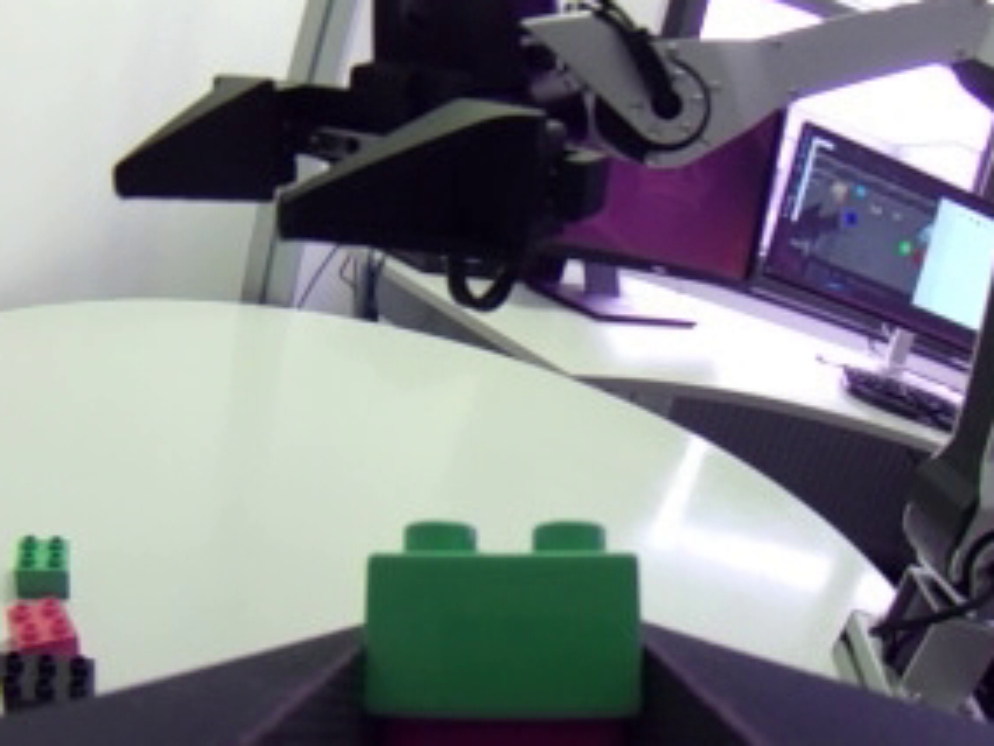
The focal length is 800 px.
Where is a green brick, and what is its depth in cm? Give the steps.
Location: (502, 628)
Edge pixels: (365, 619), (638, 619)
Apparent size = 638 − 365 = 273 px
True size ≈ 3.3 cm
Depth = focal length × true size / apparent size = 800 × 3.3 / 273 = 9.7 cm
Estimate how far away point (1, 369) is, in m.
0.62
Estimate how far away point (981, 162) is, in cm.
199.8
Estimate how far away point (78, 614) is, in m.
0.38
